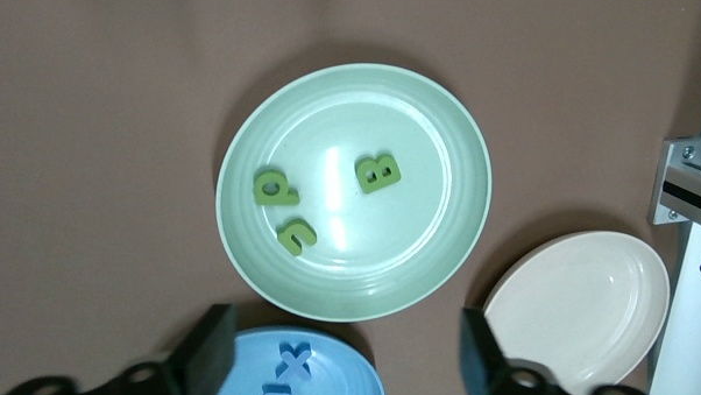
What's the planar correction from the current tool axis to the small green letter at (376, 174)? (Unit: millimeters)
10 millimeters to the right, 41 millimeters up.
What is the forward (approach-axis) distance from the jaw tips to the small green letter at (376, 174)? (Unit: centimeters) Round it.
Roughly 17 centimeters.
